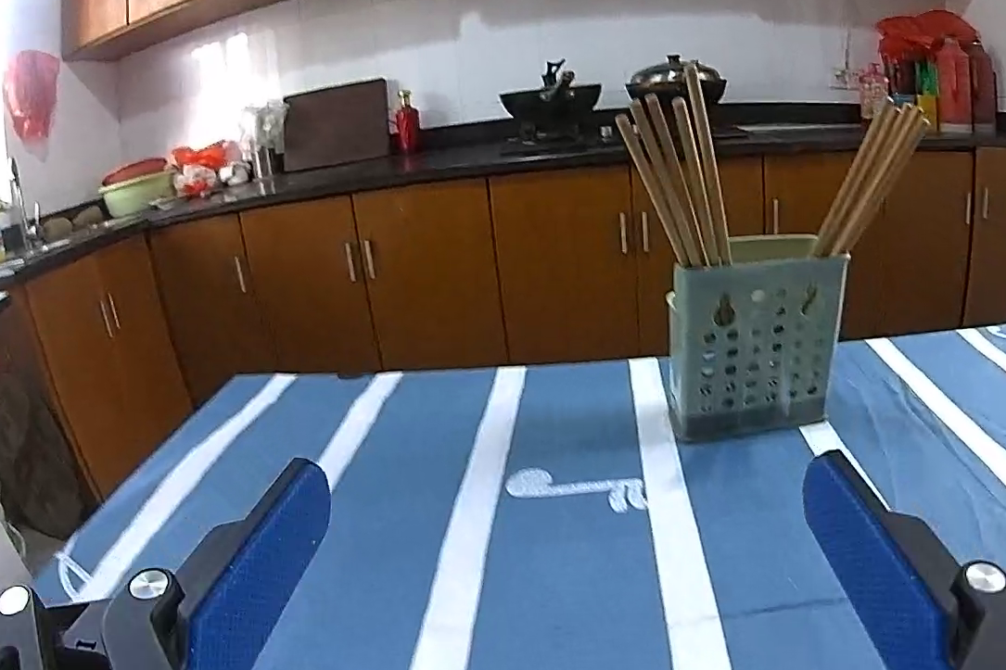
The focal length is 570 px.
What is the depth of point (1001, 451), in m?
0.346
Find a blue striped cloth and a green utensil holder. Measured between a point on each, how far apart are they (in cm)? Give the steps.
Blue striped cloth: at (571, 649), depth ≈ 25.5 cm
Green utensil holder: at (752, 326), depth ≈ 40.3 cm
Offset across the image ≈ 20.8 cm
Depth offset = 40.3 - 25.5 = 14.8 cm
Total distance = √(offset across the image² + depth offset²) = √(20.8² + 14.8²) = 25.5 cm
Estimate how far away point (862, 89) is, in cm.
193.5
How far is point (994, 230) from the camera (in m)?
1.585
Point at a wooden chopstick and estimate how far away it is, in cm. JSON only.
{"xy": [623, 121], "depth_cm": 31.9}
